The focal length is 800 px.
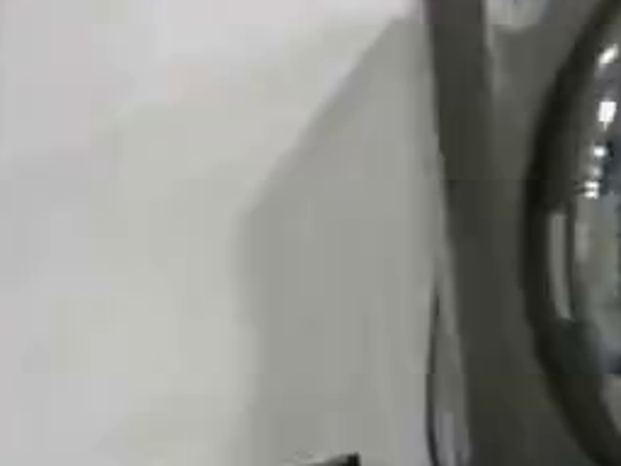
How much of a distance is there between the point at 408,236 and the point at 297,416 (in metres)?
0.328

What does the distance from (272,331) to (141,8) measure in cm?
53.2

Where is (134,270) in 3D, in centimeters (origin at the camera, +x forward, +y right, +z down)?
(130.7, -26.0, 6.0)

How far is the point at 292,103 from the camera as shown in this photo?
128.2 cm

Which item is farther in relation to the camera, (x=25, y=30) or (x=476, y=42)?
(x=25, y=30)

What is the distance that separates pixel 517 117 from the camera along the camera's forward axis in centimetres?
59.0

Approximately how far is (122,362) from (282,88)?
487mm

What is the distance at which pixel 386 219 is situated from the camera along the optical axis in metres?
1.253

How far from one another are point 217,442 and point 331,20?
67.5 centimetres

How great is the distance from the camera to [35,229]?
4.380ft

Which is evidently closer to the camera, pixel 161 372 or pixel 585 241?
pixel 585 241

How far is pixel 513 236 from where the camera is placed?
594 millimetres

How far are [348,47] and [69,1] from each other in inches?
16.85

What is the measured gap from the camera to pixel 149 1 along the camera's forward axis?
4.342 ft

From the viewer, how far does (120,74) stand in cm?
132.5

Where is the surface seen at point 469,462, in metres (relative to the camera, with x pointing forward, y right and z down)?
(0.625, 0.127, 0.184)

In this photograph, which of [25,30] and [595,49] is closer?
[595,49]

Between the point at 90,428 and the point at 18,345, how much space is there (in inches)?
6.59

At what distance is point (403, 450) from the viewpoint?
1.231 m

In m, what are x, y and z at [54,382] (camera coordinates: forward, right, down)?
(1.319, -0.381, 0.231)

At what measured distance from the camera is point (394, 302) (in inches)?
49.02
